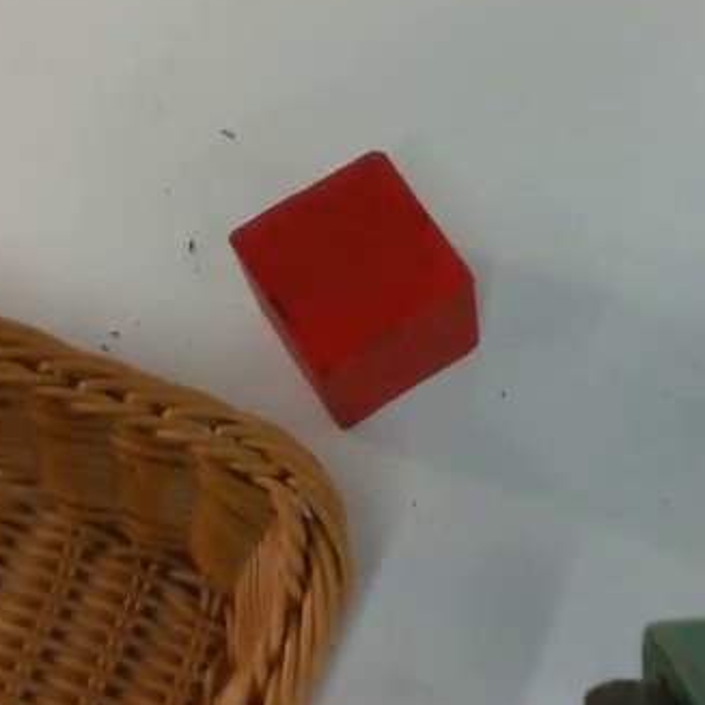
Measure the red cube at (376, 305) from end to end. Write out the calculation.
Physical size ≈ 6.3 cm
Opposite edges: (303, 190), (422, 377)
Apparent size = √((422 − 303)² + (377 − 190)²) = 222 px
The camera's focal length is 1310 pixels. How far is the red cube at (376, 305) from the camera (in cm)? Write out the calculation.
Distance from the camera = focal length × physical size ÷ apparent size = 1310 × 6.3 ÷ 222 = 37.2 cm
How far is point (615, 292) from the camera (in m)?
0.394
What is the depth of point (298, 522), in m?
0.304
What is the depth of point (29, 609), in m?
0.356
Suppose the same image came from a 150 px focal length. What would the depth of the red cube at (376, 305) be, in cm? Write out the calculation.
Distance from the camera = focal length × physical size ÷ apparent size = 150 × 6.3 ÷ 222 = 4.3 cm
